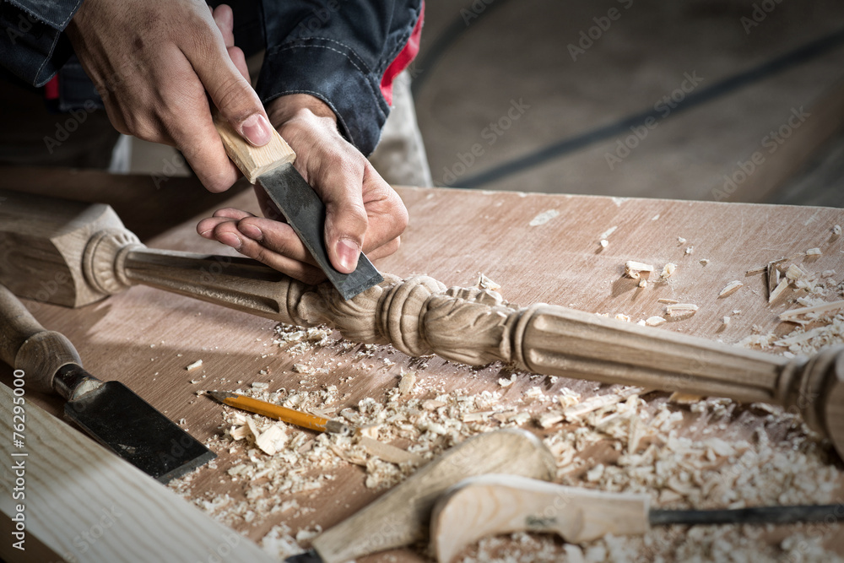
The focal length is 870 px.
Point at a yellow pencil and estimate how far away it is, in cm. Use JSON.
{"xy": [279, 413], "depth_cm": 64.9}
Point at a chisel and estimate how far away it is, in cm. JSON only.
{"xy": [293, 203], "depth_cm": 66.6}
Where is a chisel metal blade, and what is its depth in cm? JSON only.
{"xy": [137, 432], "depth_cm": 64.0}
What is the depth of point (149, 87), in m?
0.692
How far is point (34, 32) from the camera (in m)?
0.724
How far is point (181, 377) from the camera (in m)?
0.728
